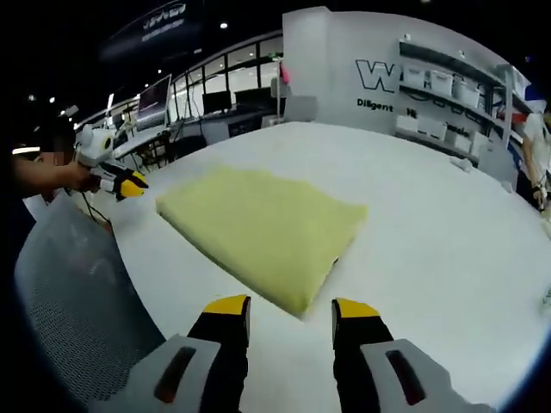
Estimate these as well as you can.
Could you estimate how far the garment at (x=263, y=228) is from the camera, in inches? About 10.1 inches.
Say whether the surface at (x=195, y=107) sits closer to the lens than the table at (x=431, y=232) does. Nope
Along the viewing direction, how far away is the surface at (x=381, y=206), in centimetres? I'd estimate 29.3 centimetres.
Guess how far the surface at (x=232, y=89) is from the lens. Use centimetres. 347.1 centimetres or so.
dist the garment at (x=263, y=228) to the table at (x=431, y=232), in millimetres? Close to 277 millimetres.
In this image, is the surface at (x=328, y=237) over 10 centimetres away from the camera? Yep
